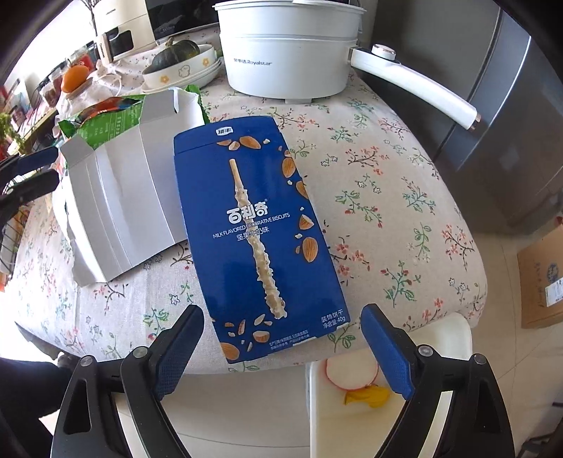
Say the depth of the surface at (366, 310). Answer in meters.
Approximately 0.107 meters
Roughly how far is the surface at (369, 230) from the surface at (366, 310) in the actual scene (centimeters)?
Approximately 10.8 centimeters
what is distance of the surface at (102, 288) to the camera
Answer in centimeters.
Approximately 17.1 centimeters
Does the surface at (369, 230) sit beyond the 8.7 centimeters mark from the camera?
Yep
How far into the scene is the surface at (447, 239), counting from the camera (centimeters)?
Approximately 19.1 centimeters
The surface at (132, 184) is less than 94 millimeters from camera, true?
Nope
